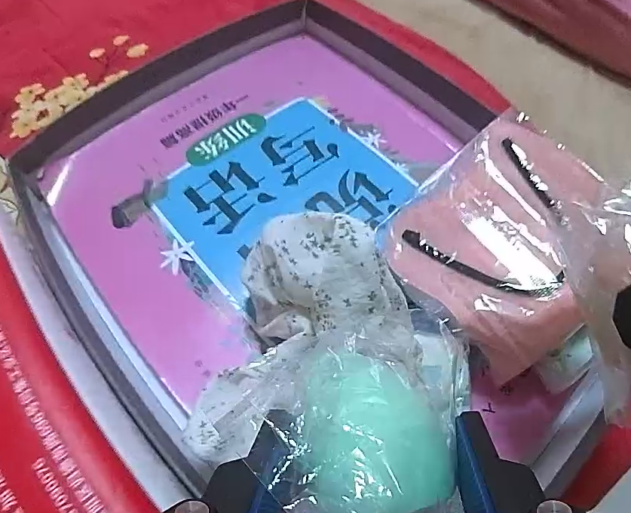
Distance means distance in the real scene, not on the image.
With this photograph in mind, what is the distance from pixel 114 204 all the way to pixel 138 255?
37mm

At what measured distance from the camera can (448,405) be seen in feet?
0.361

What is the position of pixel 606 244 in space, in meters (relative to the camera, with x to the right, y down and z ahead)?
(0.078, -0.005, 0.109)

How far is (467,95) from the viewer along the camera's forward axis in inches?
9.56

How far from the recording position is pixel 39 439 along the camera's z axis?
0.105 m

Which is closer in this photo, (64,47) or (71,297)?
(71,297)

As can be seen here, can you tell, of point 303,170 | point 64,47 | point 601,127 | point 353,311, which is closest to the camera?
point 353,311

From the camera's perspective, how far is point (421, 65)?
25.6cm

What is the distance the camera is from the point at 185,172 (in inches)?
9.74

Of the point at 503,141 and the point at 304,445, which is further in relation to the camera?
the point at 503,141

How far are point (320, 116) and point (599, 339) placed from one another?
20.5 cm

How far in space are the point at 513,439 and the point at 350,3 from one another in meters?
0.328

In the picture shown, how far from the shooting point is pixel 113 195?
23.9 centimetres

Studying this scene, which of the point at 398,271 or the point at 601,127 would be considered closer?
the point at 398,271

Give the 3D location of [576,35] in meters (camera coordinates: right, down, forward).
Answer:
(0.215, -0.198, 0.323)

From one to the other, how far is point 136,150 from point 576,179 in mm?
230

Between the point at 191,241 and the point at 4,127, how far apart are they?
0.202 m

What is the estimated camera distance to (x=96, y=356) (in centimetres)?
16.6

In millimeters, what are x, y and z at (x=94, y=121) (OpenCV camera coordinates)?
(-135, -83, 252)

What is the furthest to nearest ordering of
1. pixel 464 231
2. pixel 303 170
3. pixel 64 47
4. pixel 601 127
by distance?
pixel 64 47
pixel 601 127
pixel 303 170
pixel 464 231

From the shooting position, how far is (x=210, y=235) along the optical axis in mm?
228

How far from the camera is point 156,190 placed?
24.1 centimetres

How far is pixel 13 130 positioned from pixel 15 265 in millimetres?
204
